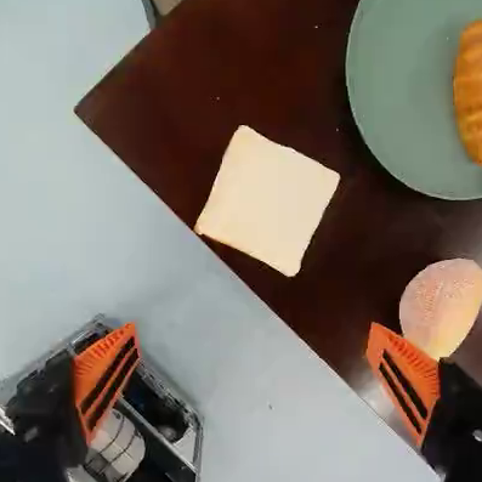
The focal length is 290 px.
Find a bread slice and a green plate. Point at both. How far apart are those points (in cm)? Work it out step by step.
Bread slice: at (268, 200), depth ≈ 28.1 cm
Green plate: at (398, 115), depth ≈ 29.5 cm
Difference in the image plane ≈ 16.3 cm
Depth difference = 29.5 - 28.1 = 1.4 cm
Distance = sqrt(difference in the image plane^2 + depth difference^2) = sqrt(16.3^2 + 1.4^2) = 16.4 cm
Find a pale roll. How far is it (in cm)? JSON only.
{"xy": [442, 307], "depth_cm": 27.8}
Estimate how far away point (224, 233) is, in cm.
28.1
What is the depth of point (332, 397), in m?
1.179
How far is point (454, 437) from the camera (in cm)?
10.3
